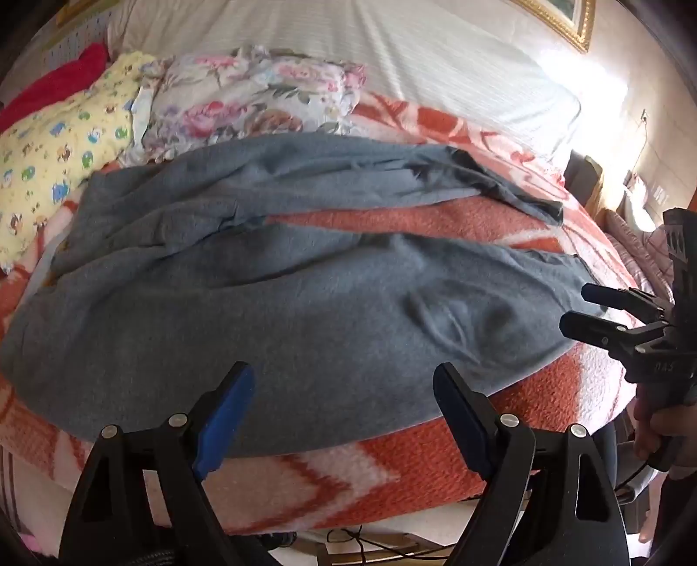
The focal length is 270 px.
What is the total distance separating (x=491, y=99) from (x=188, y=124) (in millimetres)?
725

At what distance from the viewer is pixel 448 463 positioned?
17.1cm

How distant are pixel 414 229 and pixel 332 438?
257mm

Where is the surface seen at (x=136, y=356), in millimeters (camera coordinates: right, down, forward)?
(-167, 52, 164)

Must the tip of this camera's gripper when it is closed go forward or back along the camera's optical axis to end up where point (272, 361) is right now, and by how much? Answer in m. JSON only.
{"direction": "forward", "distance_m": 0.059}

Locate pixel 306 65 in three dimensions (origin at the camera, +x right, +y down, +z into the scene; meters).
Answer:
(-0.073, -0.452, 0.390)

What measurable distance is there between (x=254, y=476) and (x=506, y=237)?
0.42 metres

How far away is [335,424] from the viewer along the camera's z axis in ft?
0.57

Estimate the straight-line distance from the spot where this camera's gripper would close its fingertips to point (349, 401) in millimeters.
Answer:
70

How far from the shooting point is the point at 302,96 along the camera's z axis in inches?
14.49

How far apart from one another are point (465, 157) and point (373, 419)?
1.537 feet

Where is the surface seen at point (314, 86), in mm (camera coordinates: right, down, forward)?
(-54, -377, 384)

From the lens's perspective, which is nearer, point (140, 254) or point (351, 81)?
point (140, 254)

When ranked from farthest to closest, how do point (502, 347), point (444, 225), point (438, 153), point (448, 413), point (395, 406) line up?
1. point (438, 153)
2. point (444, 225)
3. point (502, 347)
4. point (395, 406)
5. point (448, 413)

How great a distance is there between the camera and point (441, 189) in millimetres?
366

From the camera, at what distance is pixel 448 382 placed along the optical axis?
3.69 inches

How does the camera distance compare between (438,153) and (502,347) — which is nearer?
(502,347)

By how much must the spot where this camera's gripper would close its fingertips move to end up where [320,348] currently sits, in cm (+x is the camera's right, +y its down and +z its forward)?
(-1.7, 0.9, 7.1)

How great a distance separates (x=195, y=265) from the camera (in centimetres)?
21.5

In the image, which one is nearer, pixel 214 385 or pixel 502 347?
pixel 214 385

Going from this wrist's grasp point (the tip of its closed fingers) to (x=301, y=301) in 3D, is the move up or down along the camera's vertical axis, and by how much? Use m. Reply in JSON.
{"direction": "up", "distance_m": 0.027}

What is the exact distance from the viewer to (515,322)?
0.23 meters

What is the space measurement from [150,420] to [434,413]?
221 millimetres

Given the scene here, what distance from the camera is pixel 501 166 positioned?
0.51 m

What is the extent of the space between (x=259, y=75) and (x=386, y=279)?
1.451 ft

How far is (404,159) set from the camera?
40.2 cm

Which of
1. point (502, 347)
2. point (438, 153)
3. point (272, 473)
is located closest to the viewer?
point (272, 473)
